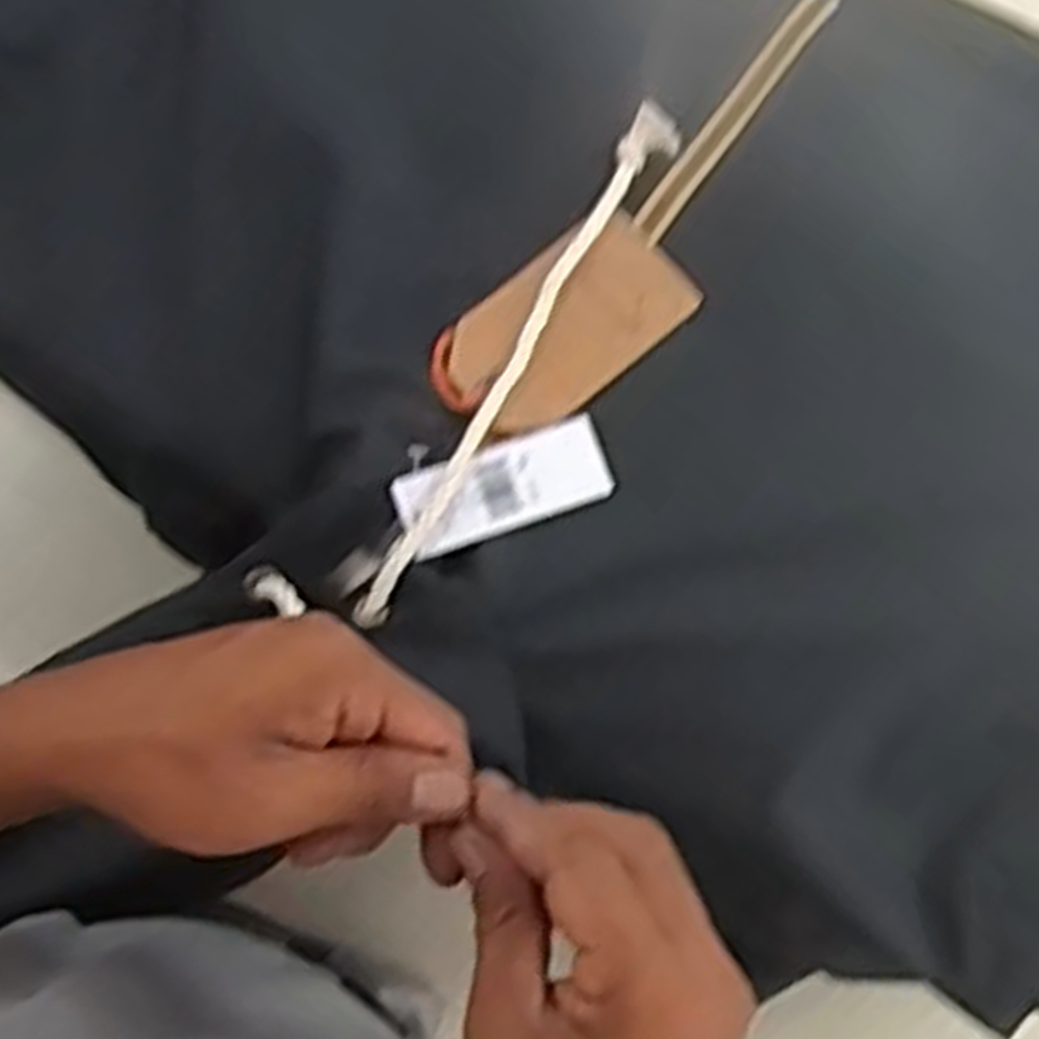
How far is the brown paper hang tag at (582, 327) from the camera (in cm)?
53.7
